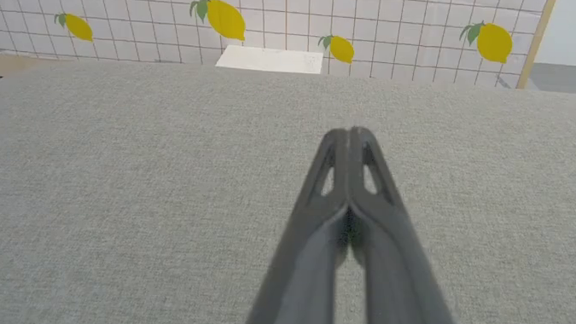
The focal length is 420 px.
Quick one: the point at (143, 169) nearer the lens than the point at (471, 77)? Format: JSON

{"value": true}

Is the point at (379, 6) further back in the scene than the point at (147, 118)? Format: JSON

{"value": true}

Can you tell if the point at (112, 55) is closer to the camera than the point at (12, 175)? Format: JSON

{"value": false}

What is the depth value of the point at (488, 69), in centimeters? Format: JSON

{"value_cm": 87.2}

